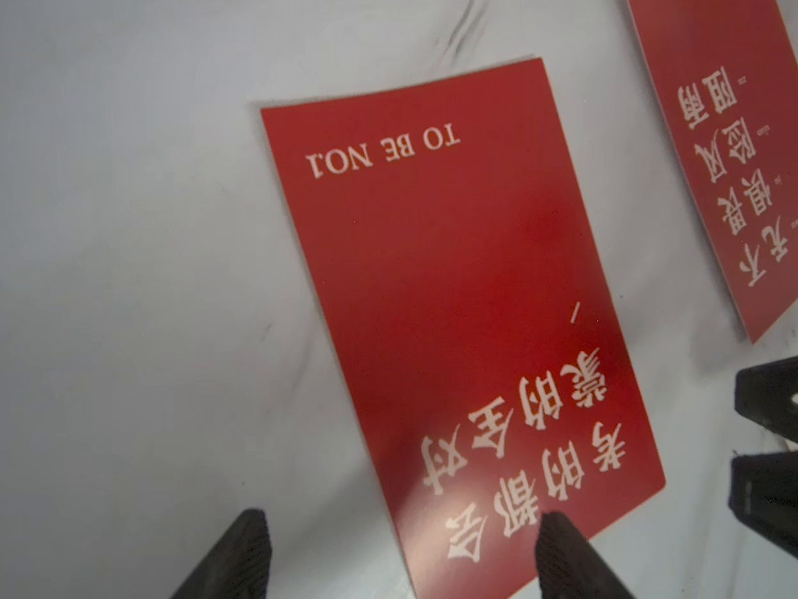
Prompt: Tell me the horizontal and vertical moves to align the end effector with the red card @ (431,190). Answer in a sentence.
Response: Move 0.005m right and 0.056m up to align with the red card @ (431,190).

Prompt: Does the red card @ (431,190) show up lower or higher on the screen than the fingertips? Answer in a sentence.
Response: In the picture, the red card @ (431,190) appears higher than the fingertips.

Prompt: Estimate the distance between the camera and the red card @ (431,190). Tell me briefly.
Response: About 0.128m from the camera.

